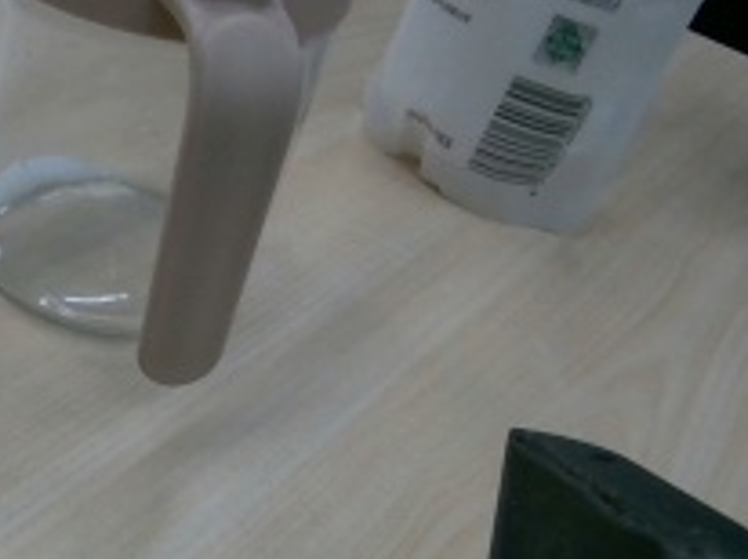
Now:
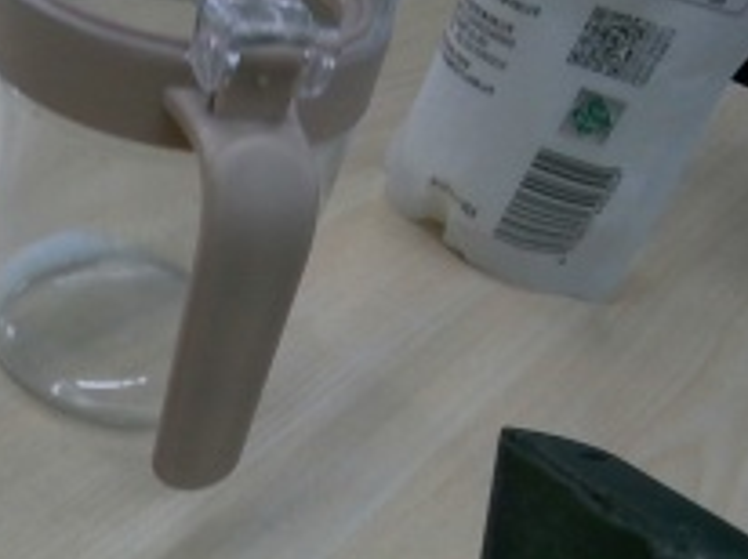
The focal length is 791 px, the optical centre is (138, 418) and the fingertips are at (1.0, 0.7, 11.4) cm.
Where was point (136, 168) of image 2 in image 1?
[123, 69]
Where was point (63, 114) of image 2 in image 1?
[50, 2]
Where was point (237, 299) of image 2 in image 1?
[222, 183]
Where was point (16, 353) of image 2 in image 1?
[1, 268]
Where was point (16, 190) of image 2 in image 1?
[2, 96]
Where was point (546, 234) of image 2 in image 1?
[519, 164]
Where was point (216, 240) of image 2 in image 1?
[201, 124]
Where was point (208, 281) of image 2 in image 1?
[192, 170]
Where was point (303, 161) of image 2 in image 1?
[289, 43]
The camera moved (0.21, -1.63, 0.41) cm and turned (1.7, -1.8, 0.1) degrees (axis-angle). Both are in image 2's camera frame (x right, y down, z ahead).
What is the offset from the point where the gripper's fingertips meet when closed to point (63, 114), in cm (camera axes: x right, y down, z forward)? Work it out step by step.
Match in image 1: (50, 2)
Lens distortion: small
Corrected for the turn = (50, 2) rotated by (-1.7, 1.8, -0.1) degrees = (76, 33)
Disparity in y = 33 - 114 = -81 px
Pixels from centre = 33 - 418 = -385 px
Depth = (focal length * move down - pixels from centre * move ahead) / disparity = (791 * (-1.63) - (-385) * 0.41) / (-81) = (-1289.33 - (-157.85)) / (-81) = -1131.48 / (-81) = 14.0 cm
Right of the camera = (x - centre x) * depth / focal length = (63 - 138) * 14.0 / 791 = -1.3 cm
Down from the camera = (y - centre y) * depth / focal length = (114 - 418) * 14.0 / 791 = -5.4 cm
Offset = (right, down, depth) - fingertips = (-1.3, -5.4, 14.0) - (1.0, 0.7, 11.4) = (-2.3, -6.1, 2.6) cm
Between the fingers? no
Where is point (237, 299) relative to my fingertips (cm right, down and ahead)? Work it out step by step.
Match in image 1: (222, 183)
Lens distortion: small
Corrected for the turn = (222, 183) rotated by (-1.7, 1.8, -0.1) degrees = (246, 207)
Disparity in y = 207 - 299 = -92 px
Pixels from centre = 207 - 418 = -211 px
Depth = (focal length * move down - pixels from centre * move ahead) / disparity = (791 * (-1.63) - (-211) * 0.41) / (-92) = (-1289.33 - (-86.51)) / (-92) = -1202.82 / (-92) = 13.1 cm
Right of the camera = (x - centre x) * depth / focal length = (237 - 138) * 13.1 / 791 = 1.6 cm
Down from the camera = (y - centre y) * depth / focal length = (299 - 418) * 13.1 / 791 = -2.0 cm
Offset = (right, down, depth) - fingertips = (1.6, -2.0, 13.1) - (1.0, 0.7, 11.4) = (0.6, -2.7, 1.7) cm
Between the fingers? no
